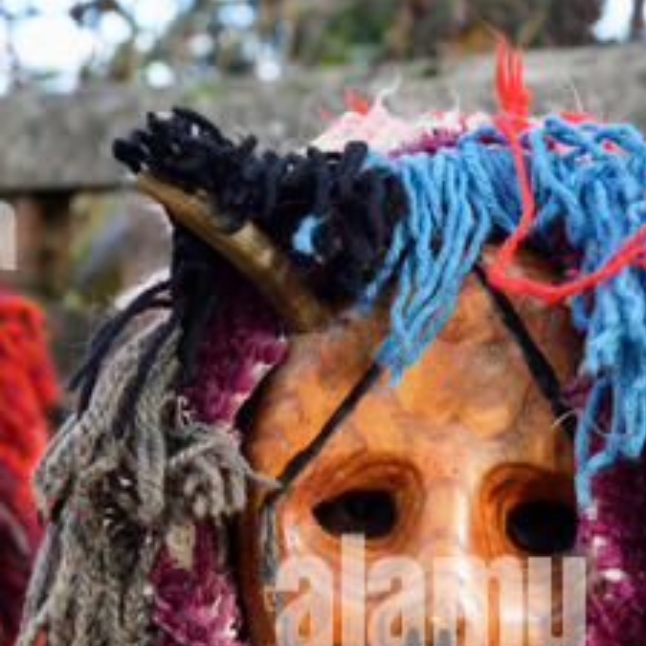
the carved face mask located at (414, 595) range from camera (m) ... 0.874
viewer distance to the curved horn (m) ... 0.860
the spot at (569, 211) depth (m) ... 0.877
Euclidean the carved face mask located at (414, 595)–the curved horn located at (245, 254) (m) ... 0.140
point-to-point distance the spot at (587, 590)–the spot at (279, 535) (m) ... 0.120
